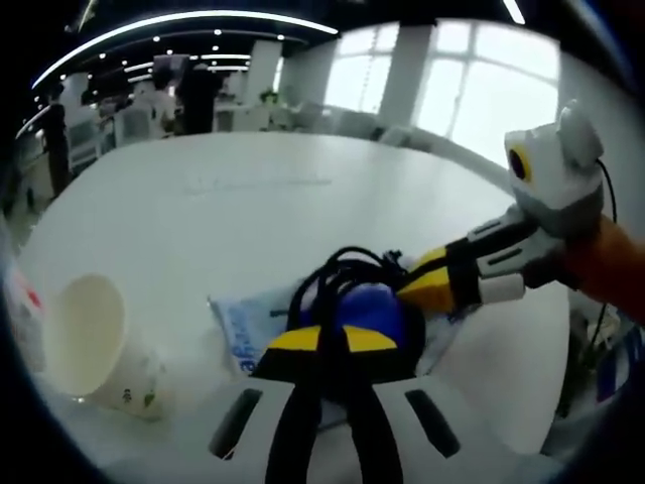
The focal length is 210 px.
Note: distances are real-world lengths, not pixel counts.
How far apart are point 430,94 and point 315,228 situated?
2.845m

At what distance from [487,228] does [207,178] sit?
43.8 centimetres

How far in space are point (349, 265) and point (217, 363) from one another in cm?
12.5

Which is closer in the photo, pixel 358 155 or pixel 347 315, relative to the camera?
pixel 347 315

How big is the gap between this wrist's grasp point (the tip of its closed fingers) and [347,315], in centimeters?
1.5

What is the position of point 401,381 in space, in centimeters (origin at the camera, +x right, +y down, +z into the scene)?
(2.5, 5.2, 6.1)

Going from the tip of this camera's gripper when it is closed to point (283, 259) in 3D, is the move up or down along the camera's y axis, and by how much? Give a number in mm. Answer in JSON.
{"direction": "up", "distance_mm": 27}

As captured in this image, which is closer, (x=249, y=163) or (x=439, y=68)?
(x=249, y=163)

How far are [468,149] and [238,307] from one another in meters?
2.527

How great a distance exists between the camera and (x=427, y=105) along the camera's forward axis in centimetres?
215.9

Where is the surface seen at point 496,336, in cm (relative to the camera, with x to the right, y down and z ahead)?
(19.3, 11.6, 17.4)

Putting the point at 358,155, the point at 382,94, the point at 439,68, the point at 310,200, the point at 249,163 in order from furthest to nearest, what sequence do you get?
the point at 382,94 > the point at 439,68 > the point at 358,155 > the point at 249,163 > the point at 310,200

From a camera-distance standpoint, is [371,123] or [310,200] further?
[371,123]

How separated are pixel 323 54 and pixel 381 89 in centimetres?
235.3

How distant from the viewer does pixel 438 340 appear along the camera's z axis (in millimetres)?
156

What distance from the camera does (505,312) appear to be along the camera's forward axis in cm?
20.9

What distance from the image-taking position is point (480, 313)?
0.667 ft

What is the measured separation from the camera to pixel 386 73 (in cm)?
247.1

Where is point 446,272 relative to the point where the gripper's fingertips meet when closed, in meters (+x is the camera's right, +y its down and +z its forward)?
(0.083, -0.026, 0.007)

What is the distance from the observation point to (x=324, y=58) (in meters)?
3.613

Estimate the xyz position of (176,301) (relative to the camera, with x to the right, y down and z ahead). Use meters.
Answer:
(-0.135, 0.057, 0.146)

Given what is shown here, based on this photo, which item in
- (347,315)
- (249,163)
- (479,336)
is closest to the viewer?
(347,315)

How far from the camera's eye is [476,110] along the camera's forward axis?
1639 mm

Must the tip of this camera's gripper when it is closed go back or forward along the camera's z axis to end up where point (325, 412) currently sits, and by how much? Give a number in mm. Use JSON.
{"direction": "back", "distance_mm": 24}

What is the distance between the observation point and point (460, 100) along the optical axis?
1760mm

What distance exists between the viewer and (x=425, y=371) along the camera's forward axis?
140 mm

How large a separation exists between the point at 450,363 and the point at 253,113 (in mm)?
3148
